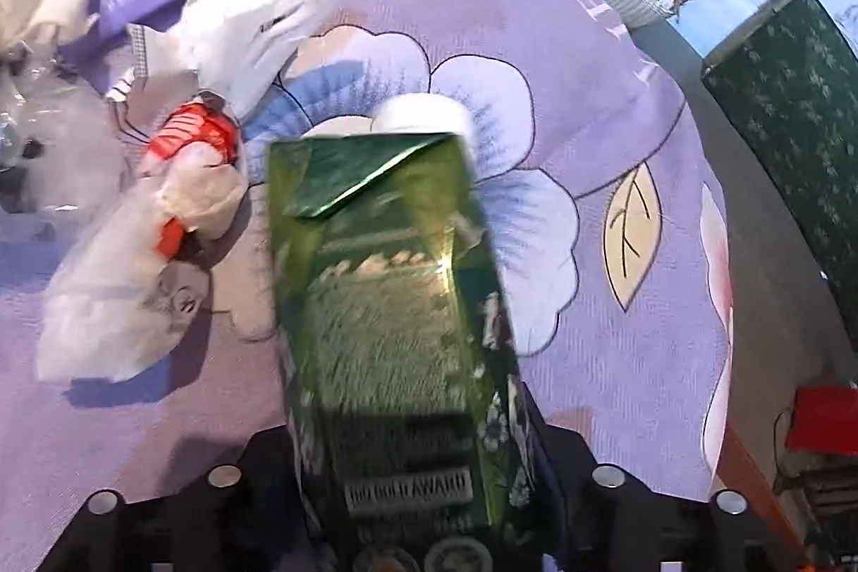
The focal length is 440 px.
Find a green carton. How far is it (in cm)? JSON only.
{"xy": [411, 396], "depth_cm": 8.6}
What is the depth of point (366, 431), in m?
0.084
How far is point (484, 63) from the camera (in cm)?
16.6
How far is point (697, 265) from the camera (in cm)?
16.6
